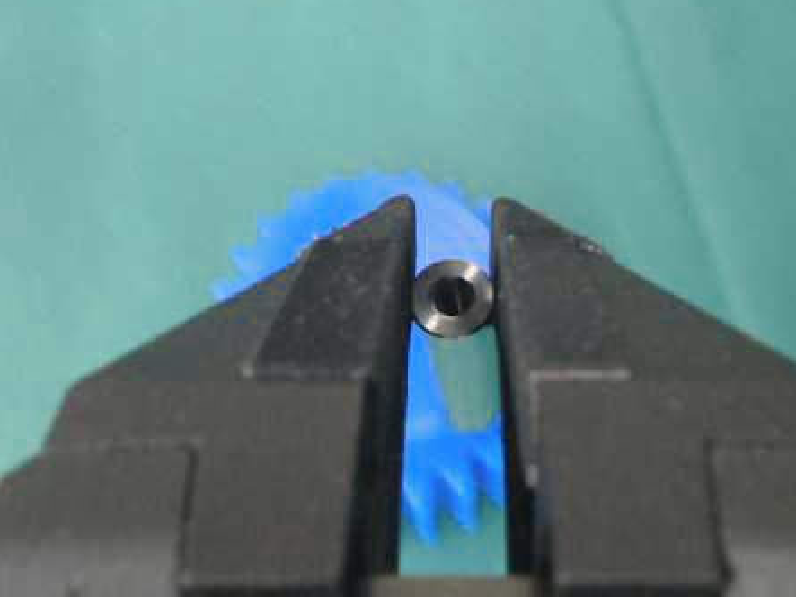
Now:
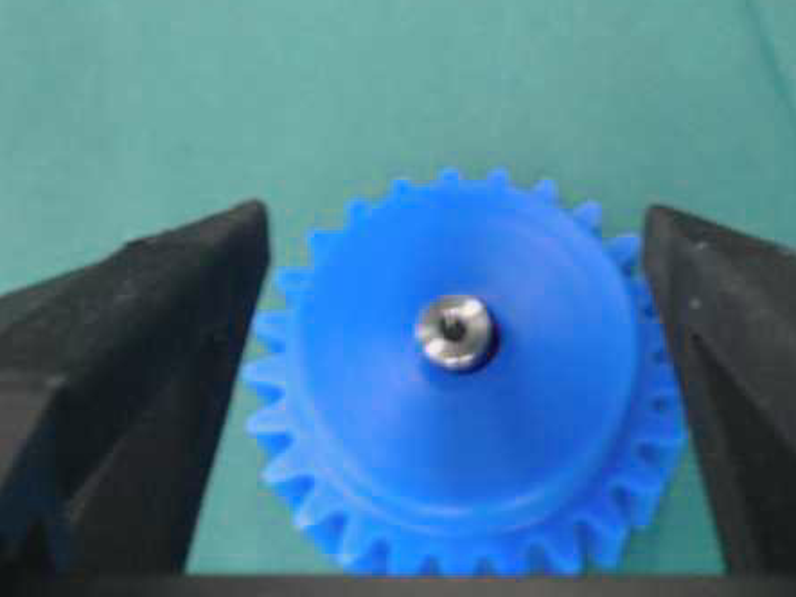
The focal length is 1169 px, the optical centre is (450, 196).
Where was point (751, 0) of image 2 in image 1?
[636, 48]
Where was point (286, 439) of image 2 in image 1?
hidden
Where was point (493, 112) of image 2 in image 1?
[419, 133]
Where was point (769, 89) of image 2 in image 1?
[647, 120]
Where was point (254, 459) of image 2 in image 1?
hidden
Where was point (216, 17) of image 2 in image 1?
[190, 48]
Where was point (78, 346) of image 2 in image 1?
on the gripper
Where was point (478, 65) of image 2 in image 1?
[409, 94]
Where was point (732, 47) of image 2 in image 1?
[618, 86]
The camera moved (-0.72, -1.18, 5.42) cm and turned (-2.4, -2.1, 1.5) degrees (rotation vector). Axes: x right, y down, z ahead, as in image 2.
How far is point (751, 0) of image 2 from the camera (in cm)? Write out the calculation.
In image 1: (636, 48)
Lens distortion: small
With the camera's turn undone = (636, 48) rotated by (2.4, 2.1, -1.5) degrees = (677, -9)
Disparity in x = 677 − 751 = -74 px
Pixels from centre = 677 − 450 = 227 px
Depth = (focal length × move right − pixels from centre × move ahead) ÷ disparity = (1169 × (-0.72) − 227 × 5.42) ÷ (-74) = (-841.68 − 1230.34) ÷ (-74) = -2072.02 ÷ (-74) = 28.0 cm
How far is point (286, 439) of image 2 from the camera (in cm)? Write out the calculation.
In image 1: hidden, so can't triangulate
Depth by eye ≈ 20.7 cm
